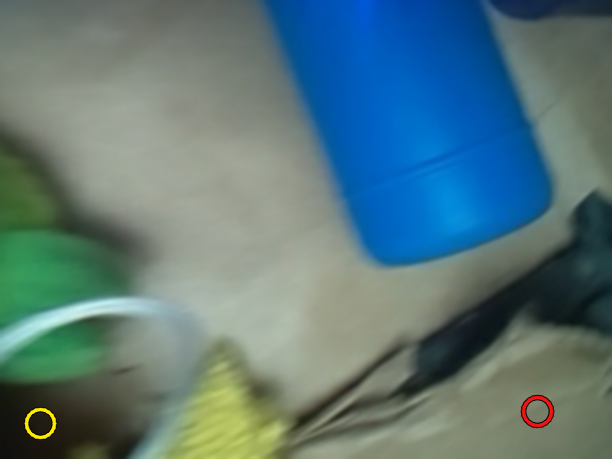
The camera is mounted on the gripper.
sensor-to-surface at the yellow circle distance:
12 cm.
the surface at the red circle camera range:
13 cm.
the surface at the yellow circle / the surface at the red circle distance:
9 cm.
